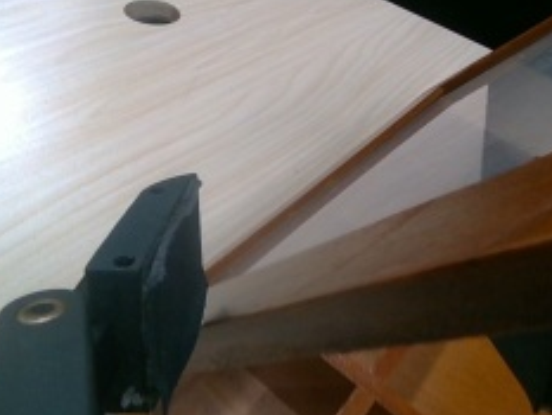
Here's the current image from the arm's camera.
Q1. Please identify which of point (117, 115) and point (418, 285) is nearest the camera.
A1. Point (418, 285).

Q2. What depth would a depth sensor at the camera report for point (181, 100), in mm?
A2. Approximately 369 mm.

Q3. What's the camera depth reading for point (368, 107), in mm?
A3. Approximately 409 mm.

